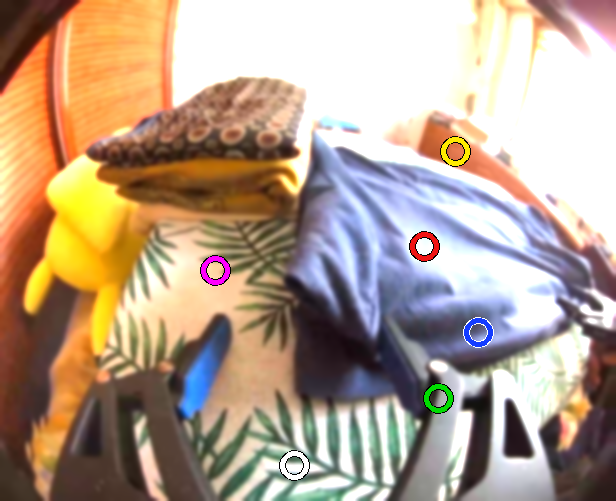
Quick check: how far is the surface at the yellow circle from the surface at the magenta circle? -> 203.7 centimetres
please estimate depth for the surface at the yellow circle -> 147.4 centimetres
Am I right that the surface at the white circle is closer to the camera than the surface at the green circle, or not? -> nope
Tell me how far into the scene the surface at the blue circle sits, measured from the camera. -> 12.5 centimetres
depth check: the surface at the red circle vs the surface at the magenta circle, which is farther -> the surface at the red circle
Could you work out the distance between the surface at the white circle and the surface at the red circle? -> 17.0 centimetres
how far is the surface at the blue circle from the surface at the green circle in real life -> 10.4 centimetres
